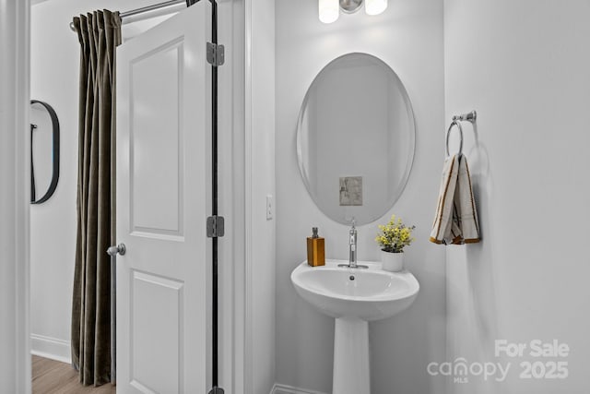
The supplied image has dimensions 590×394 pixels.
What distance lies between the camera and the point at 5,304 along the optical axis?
53 cm

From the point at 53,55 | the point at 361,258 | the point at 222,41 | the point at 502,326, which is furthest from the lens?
the point at 53,55

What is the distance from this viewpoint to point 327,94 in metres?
1.75

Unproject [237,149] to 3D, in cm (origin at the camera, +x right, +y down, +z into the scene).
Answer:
(-26, -22, 138)

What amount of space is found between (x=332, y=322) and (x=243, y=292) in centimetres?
63

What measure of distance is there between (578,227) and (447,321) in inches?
44.1

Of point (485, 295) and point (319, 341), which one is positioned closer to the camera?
point (485, 295)

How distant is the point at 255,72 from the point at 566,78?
4.03 feet

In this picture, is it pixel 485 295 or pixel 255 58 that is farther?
pixel 255 58

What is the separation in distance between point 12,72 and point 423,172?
159 centimetres

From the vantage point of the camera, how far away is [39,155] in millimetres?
2240

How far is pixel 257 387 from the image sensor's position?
4.95 ft

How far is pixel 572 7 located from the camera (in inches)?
23.0

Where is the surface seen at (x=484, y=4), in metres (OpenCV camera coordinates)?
(0.65, -0.66, 1.02)

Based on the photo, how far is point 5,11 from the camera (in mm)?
534

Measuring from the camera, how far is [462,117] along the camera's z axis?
1172mm

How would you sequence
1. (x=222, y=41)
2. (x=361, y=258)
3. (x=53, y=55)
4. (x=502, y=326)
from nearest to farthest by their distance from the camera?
1. (x=502, y=326)
2. (x=222, y=41)
3. (x=361, y=258)
4. (x=53, y=55)

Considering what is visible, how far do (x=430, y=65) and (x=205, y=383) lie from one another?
1.88 m

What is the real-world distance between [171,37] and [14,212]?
1.16m

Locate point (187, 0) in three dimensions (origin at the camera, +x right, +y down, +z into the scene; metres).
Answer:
(-0.59, -1.07, 1.64)

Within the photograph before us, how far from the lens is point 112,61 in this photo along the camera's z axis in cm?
191

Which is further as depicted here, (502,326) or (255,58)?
(255,58)

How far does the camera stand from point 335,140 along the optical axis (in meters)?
1.74
